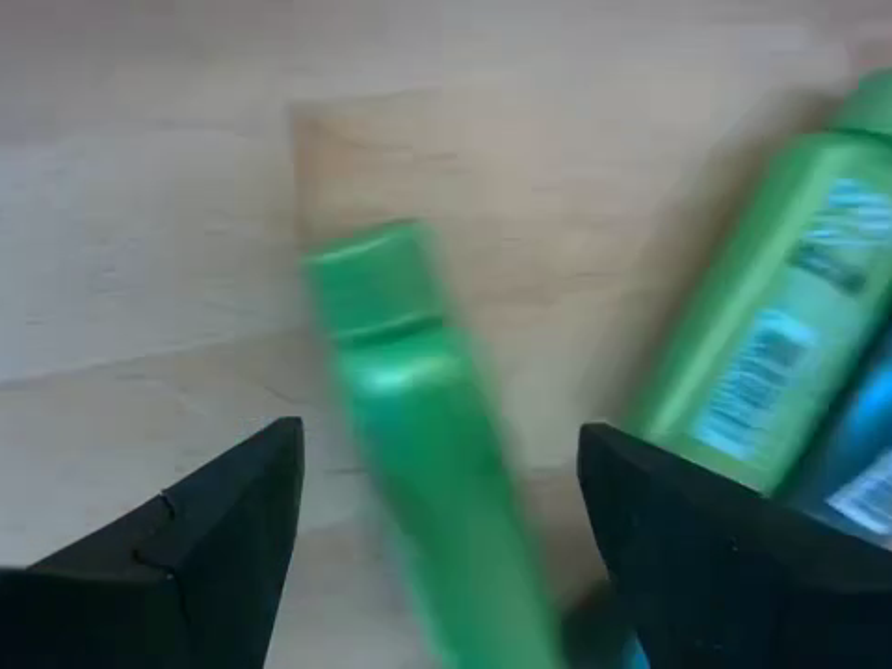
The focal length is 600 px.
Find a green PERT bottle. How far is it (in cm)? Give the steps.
Pixel: (818, 259)
Endpoints: (740, 227), (884, 312)
Apparent span = √((884 - 740)² + (312 - 227)²) = 167 px
True span ≈ 3.5 cm
Depth = focal length · true span / apparent span = 600 · 3.5 / 167 = 12.6 cm
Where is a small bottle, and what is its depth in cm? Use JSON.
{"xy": [885, 474], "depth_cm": 13.2}
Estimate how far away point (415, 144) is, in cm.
12.6
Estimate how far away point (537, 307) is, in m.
0.142
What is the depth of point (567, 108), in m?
0.134
